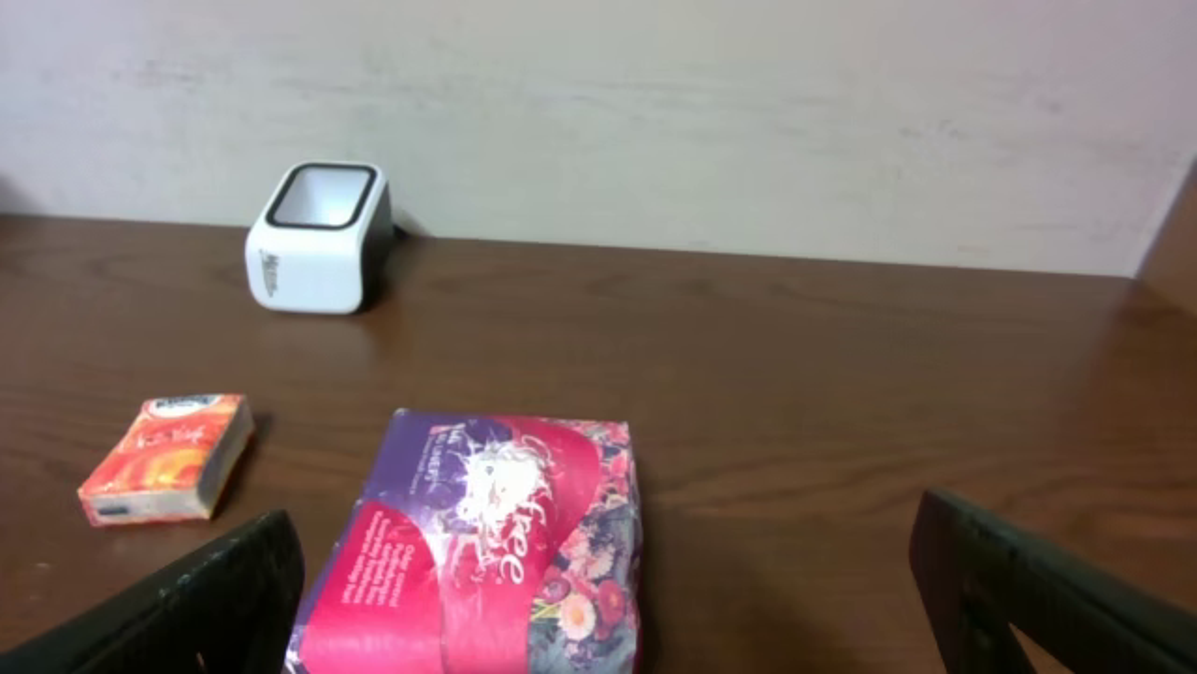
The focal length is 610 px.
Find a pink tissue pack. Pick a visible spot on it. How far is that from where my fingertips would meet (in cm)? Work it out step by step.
Where the fingertips would meet: at (591, 557), depth ≈ 9.5 cm
Pink tissue pack: at (479, 577), depth ≈ 21.3 cm
Forward = object depth - fingertip depth = 21.3 - 9.5 = 11.8 cm
Right of the fingertips ≈ -4.0 cm
Down from the fingertips ≈ 5.1 cm
Straight-line distance = sqrt(forward^2 + right^2 + down^2) = sqrt(11.8^2 + (-4.0)^2 + 5.1^2) = 13.5 cm
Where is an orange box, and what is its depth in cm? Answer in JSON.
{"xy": [156, 483], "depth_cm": 27.8}
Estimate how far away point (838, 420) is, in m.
0.393
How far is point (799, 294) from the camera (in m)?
0.542
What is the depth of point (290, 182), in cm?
47.5
